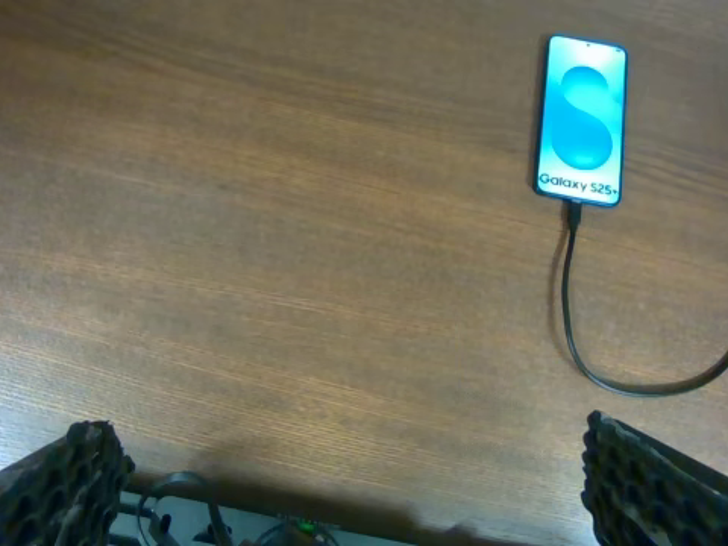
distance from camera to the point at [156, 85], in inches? Around 16.0 inches.
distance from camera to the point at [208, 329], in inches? Around 14.5 inches.
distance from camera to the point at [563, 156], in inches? Around 16.6 inches.
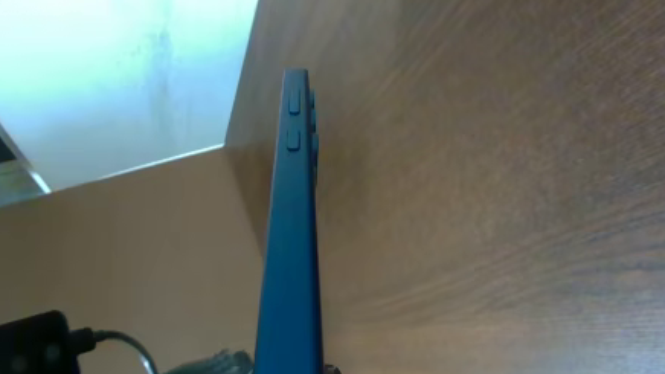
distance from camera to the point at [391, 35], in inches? Around 15.2 inches.
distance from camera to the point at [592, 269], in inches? Around 10.7 inches.
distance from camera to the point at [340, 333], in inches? Around 26.3 inches.
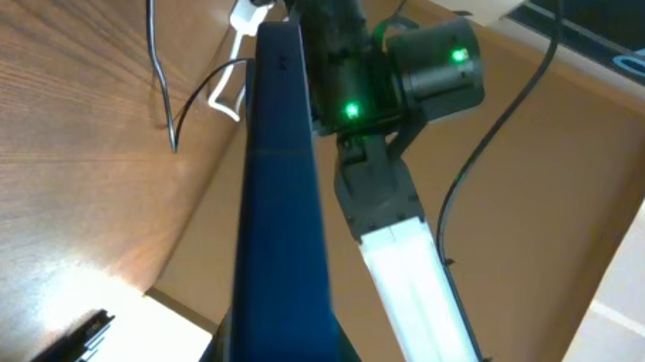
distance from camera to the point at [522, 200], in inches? Around 37.3 inches.
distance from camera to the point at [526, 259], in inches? Around 37.5 inches.
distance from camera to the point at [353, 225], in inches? Around 14.3 inches.
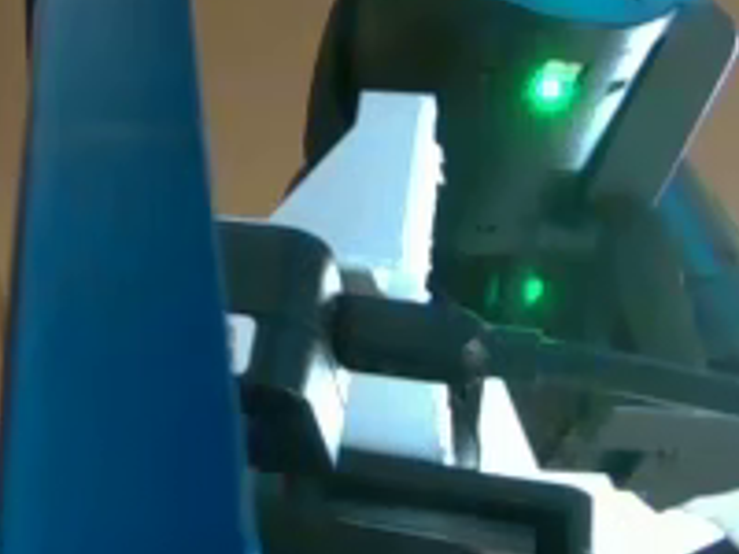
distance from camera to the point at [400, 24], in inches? Around 9.2 inches.
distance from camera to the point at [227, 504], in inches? Around 2.8 inches.
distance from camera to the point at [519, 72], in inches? Around 9.1 inches.
